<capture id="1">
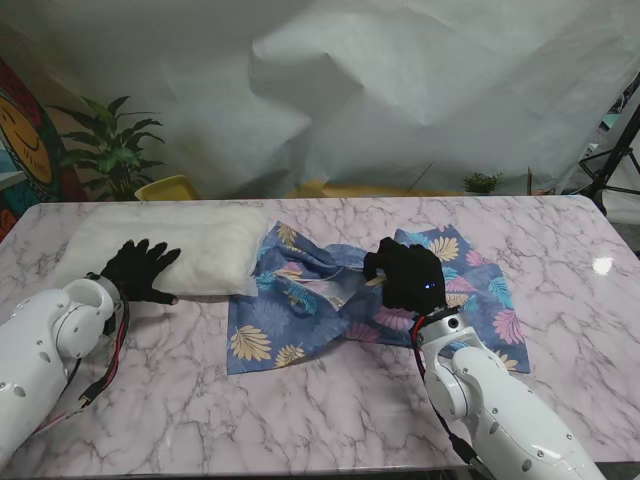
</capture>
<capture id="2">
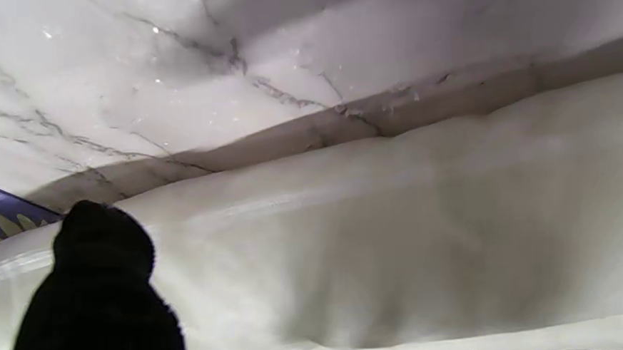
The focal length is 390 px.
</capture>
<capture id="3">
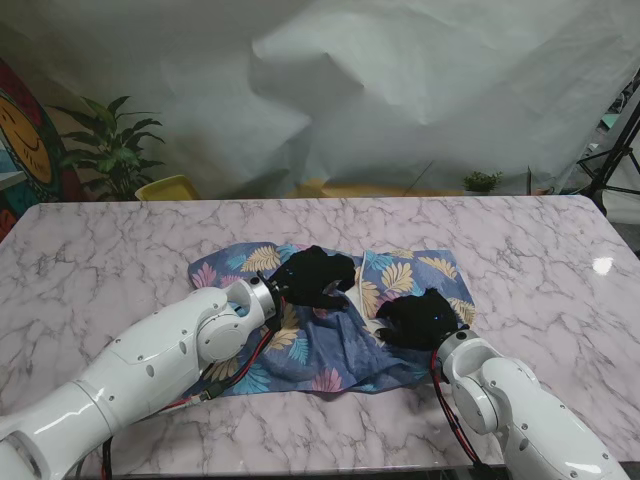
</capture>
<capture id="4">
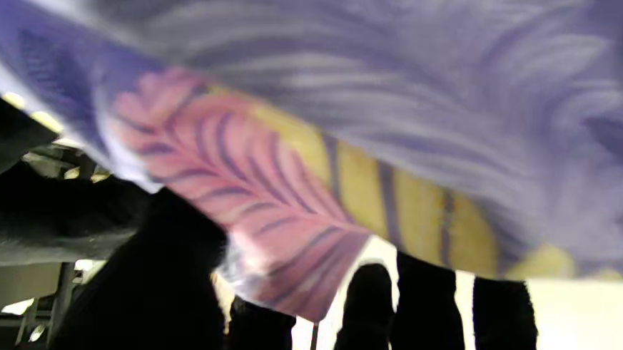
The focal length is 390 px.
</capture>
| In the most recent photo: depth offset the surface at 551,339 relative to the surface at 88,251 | 31.4 centimeters |
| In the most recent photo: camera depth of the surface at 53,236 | 18.4 centimeters |
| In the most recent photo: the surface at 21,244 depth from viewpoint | 18.5 centimeters |
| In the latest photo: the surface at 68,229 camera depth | 18.5 centimeters |
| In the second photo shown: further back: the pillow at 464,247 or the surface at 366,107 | the surface at 366,107 |
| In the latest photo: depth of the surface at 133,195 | 18.9 centimeters |
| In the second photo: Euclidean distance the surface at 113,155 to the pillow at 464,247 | 14.7 centimeters |
